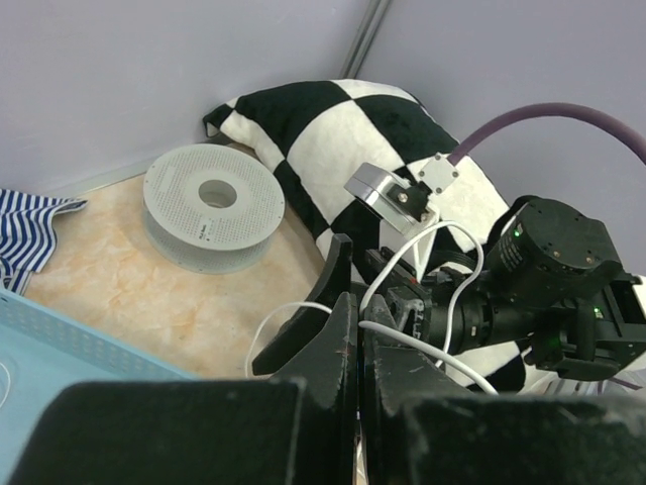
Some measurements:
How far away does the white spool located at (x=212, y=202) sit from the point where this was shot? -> 67.1 centimetres.
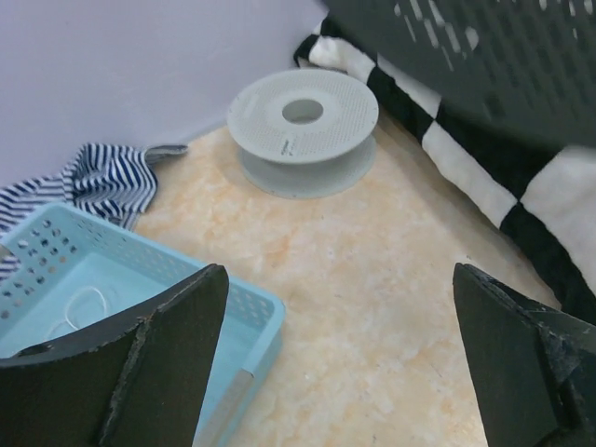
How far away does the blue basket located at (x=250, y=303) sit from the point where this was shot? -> 37.1 centimetres.
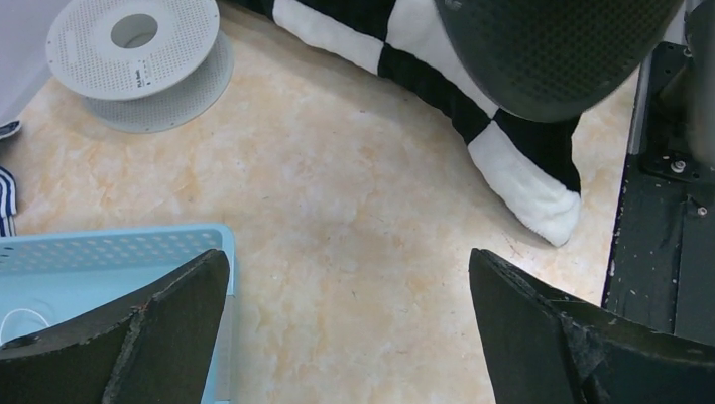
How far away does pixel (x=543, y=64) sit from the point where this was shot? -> 13.3 centimetres.
